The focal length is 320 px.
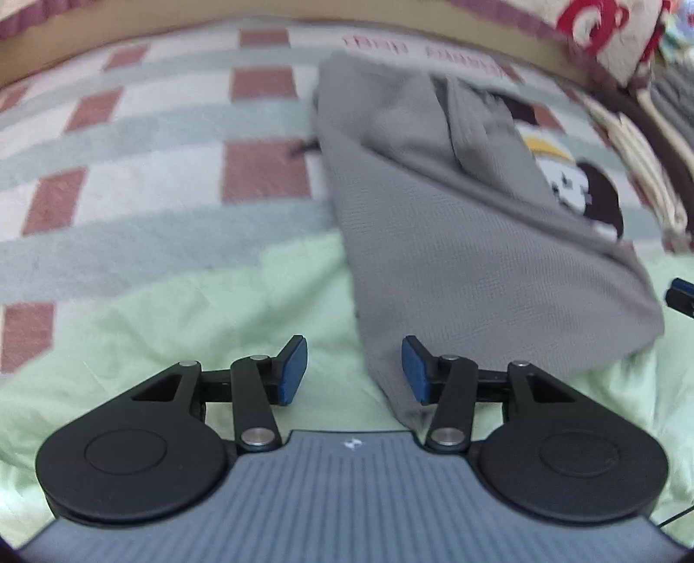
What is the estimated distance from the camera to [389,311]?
187 mm

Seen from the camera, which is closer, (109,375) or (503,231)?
(109,375)

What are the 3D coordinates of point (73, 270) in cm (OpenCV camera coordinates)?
(-20.4, 0.1, 17.5)

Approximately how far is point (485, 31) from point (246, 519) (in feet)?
2.224

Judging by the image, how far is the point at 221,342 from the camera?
0.555 ft

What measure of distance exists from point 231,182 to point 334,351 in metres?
0.149

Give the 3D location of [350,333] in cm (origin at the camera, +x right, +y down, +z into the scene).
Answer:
(0.0, 3.8, 18.8)

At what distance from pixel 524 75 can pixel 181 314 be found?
65.6 centimetres

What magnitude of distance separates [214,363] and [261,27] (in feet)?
1.506

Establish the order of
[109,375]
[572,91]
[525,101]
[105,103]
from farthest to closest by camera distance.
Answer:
[572,91] > [525,101] > [105,103] > [109,375]

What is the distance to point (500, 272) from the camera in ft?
0.625

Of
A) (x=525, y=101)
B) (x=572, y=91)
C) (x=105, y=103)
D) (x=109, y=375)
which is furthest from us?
(x=572, y=91)

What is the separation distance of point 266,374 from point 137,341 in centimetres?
11.5

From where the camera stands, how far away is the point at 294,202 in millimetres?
234

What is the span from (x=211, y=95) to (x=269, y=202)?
0.160 meters

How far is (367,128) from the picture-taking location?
0.841 feet

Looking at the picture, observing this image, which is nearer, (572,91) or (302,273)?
(302,273)

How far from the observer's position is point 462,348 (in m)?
0.168

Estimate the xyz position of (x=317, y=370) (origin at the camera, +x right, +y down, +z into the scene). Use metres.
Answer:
(-0.018, 0.058, 0.177)

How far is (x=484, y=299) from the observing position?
0.186m

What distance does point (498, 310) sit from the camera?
0.180 m

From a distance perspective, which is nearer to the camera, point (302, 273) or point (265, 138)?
point (302, 273)

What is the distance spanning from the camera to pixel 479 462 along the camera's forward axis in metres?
0.053
